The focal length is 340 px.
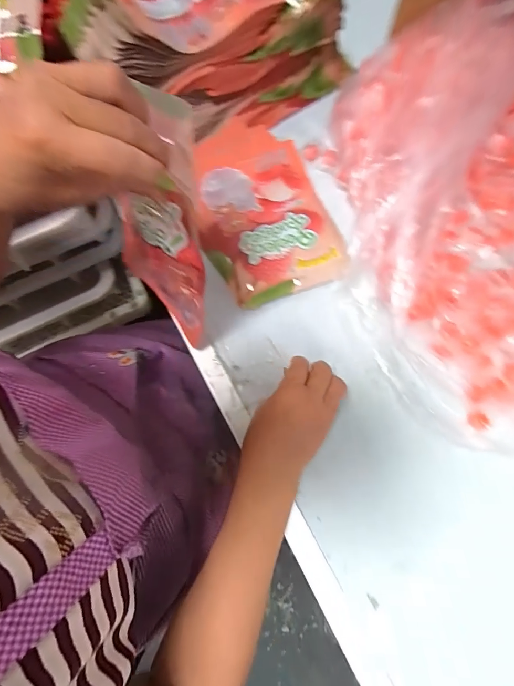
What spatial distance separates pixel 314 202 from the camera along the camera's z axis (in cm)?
43.3

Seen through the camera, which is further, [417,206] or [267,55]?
[267,55]

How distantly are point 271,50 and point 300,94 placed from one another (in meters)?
0.081

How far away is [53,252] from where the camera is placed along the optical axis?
0.491 meters

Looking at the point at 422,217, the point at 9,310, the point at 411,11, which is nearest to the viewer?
the point at 422,217

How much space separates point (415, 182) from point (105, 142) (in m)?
0.316

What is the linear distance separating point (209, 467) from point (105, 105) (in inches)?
14.70

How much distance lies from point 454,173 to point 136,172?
0.329 m

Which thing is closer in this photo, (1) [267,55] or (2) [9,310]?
(1) [267,55]

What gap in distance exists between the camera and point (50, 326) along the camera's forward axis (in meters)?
0.605

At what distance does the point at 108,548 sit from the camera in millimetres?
237

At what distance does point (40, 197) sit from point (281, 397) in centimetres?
23.1

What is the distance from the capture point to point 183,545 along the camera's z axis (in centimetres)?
37.6

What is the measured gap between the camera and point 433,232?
1.160ft

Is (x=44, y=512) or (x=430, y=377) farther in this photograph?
(x=430, y=377)

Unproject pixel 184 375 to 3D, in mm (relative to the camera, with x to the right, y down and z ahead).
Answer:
(-113, 46, 561)

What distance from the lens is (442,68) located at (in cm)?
34.6

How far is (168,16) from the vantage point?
414 millimetres

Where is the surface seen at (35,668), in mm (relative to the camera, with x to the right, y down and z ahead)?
(-106, 156, 182)

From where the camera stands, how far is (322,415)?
1.027 feet

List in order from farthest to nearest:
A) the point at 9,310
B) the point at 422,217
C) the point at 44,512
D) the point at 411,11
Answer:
the point at 9,310, the point at 411,11, the point at 422,217, the point at 44,512

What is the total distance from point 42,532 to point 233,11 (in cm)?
55.4

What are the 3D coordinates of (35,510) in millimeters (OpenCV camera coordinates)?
(-137, 102, 228)
